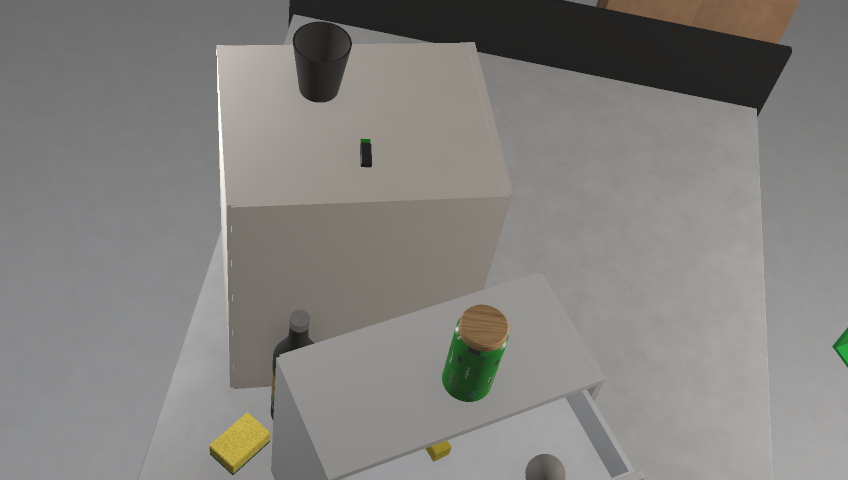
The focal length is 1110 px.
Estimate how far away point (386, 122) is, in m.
1.655
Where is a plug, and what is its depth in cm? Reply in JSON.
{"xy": [365, 153], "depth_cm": 160.2}
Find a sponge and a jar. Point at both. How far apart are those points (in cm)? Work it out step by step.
Sponge: at (239, 443), depth ≈ 183.8 cm
Jar: at (475, 353), depth ≈ 144.9 cm
Offset in the image plane ≈ 41.7 cm
Depth offset = 183.8 - 144.9 = 38.9 cm
Total distance = √(offset in the image plane² + depth offset²) = √(41.7² + 38.9²) = 57.0 cm
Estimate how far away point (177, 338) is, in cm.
303.1
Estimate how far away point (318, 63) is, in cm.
158.0
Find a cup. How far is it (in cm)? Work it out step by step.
Location: (321, 47)
Opposite edges: (322, 22), (322, 102)
Apparent size = 102 - 22 = 80 px
Real size ≈ 11.7 cm
Depth = focal length × real size / apparent size = 1110 × 11.7 / 80 = 162.3 cm
